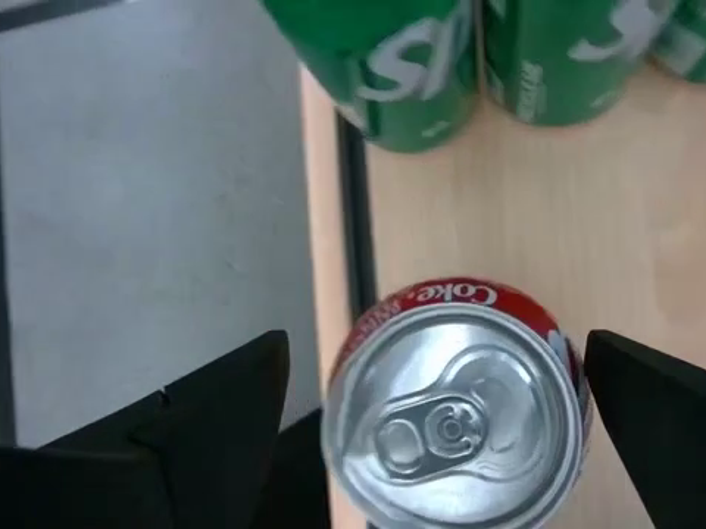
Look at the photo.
How far should you strafe to line up with the Coke can at [456, 420]?
right 0.2cm
What is the lateral distance, with direction, from the gripper tips to the green can at [564, 44]?
[1] right 3.9cm
[2] left 3.9cm
1
Approach-axis distance from fingertips to the green can at [564, 44], please.
[1] 3.3cm
[2] 5.5cm
2
